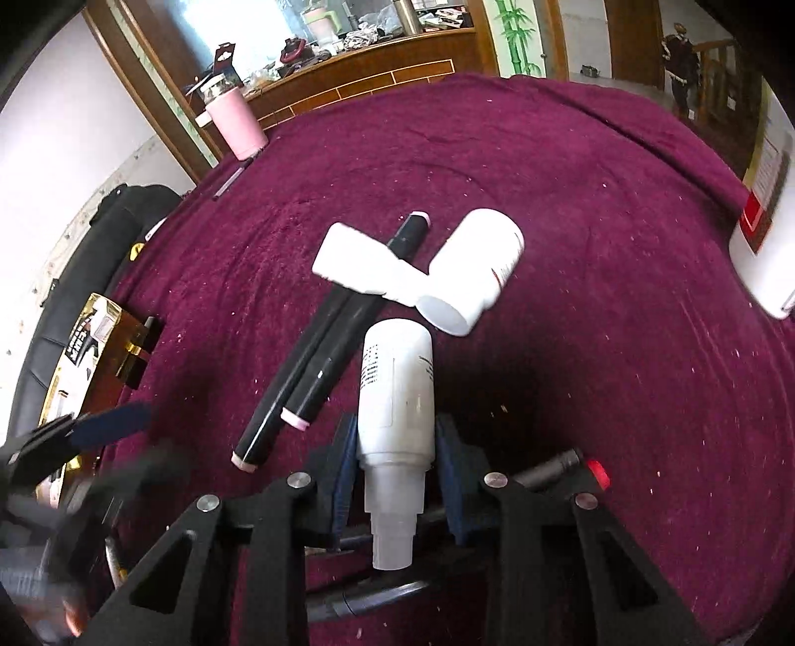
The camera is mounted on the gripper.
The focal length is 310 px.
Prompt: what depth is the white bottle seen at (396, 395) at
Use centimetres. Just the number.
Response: 10.9

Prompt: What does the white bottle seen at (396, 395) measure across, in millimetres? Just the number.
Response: 27

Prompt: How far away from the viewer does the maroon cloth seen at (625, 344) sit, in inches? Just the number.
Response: 4.6

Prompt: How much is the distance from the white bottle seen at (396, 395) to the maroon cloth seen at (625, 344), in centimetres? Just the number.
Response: 11.3

